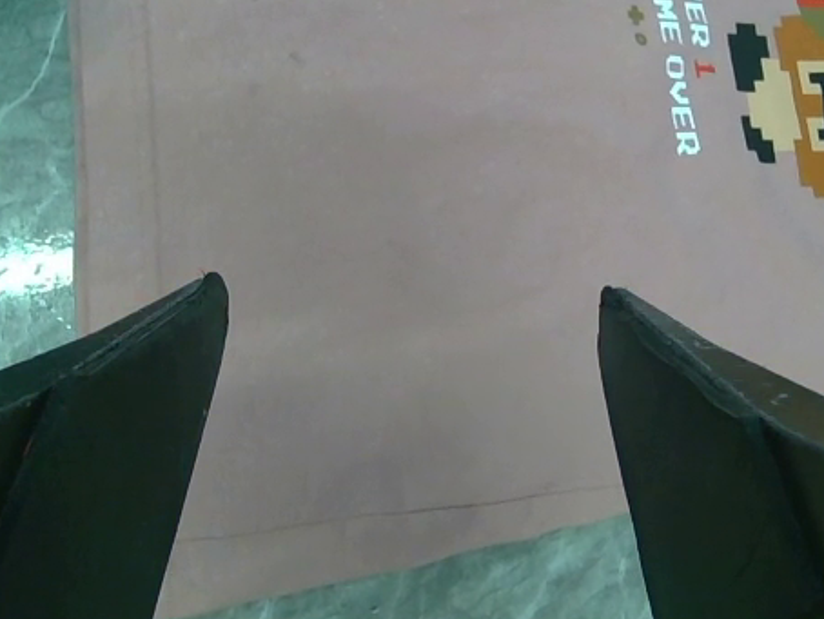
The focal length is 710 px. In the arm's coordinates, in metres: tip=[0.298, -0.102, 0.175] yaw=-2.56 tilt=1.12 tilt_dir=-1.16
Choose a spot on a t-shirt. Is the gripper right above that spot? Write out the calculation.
T-shirt: pixel (447, 55)
Spot straight below the gripper: (297, 332)
Gap right in the image: about 0.063 m
Gap up in the image: about 0.133 m
Image right, in the arm's axes = (cos(yaw), sin(yaw)) = (cos(-2.56), sin(-2.56)) = (-0.836, -0.549)
Image up, in the arm's axes = (-sin(yaw), cos(yaw)) = (0.549, -0.836)
Move = gap right * image right + gap up * image up = 0.063 * (-0.836, -0.549) + 0.133 * (0.549, -0.836) = (0.020, -0.146) m
New position = tip + move = (0.298, -0.102) + (0.020, -0.146) = (0.318, -0.248) m
Distance to move = sqrt(0.020^2 + (-0.146)^2) = 0.147 m
Lined up (within 0.02 m)? 0.147 >= 0.02, so no
